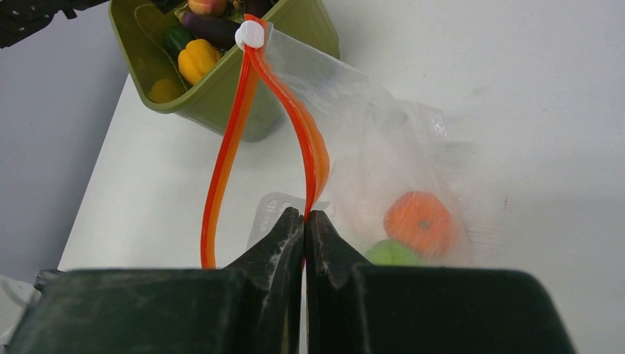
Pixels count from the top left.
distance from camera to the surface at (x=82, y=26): 0.719 m
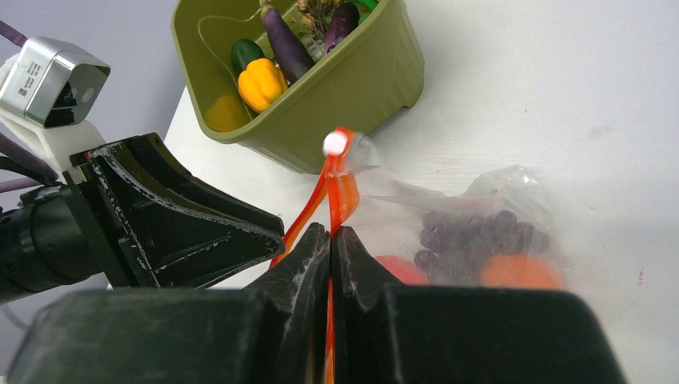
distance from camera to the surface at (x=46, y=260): 0.201 m
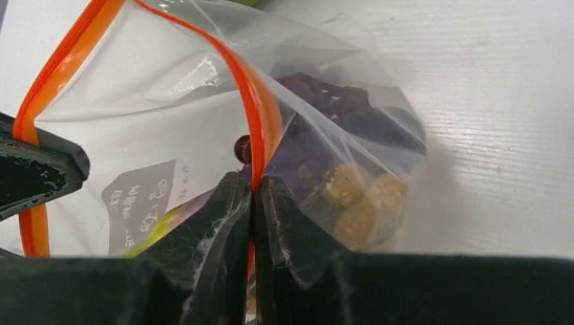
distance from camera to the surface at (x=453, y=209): 0.349 m
